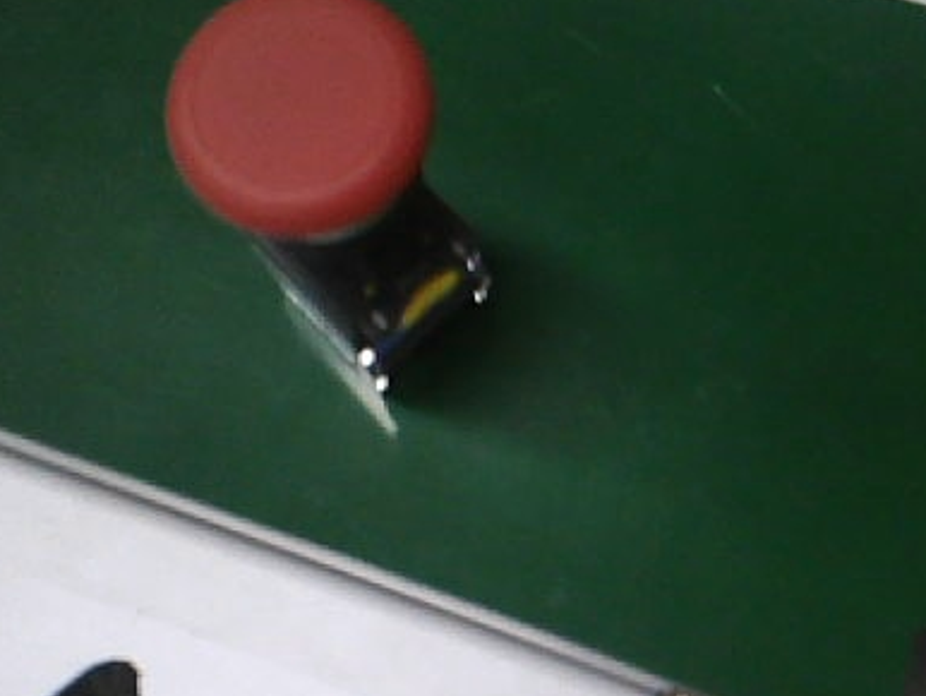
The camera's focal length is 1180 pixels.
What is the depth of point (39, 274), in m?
0.241
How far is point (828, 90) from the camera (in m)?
0.245
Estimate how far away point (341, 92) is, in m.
0.159
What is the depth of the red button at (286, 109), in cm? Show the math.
Physical span ≈ 3.5 cm
Endpoints: (169, 109), (433, 109)
Span in pixels = 433 − 169 = 264 px
Depth = focal length × physical span ÷ span in pixels = 1180 × 3.5 ÷ 264 = 15.6 cm
